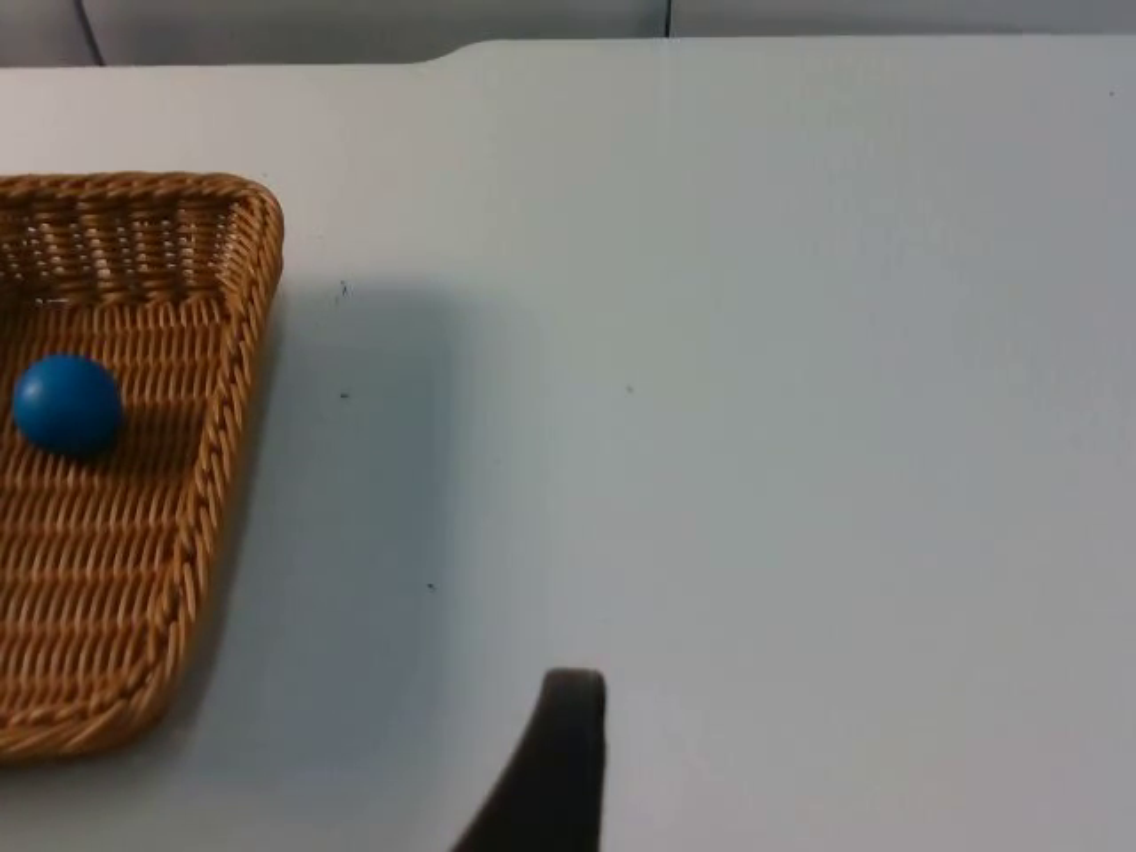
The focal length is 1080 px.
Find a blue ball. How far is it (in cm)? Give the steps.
Location: (68, 403)
Edges: (57, 453), (81, 356)
Apparent span = sqrt((81 - 57)^2 + (453 - 356)^2) = 100 px
Real span: about 4.3 cm
Depth = focal length * real span / apparent span = 1080 * 4.3 / 100 = 46.4 cm
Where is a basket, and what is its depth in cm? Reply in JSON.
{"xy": [144, 274], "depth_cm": 55.3}
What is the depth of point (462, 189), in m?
0.635
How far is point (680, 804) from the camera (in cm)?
39.2
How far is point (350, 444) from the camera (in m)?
0.507
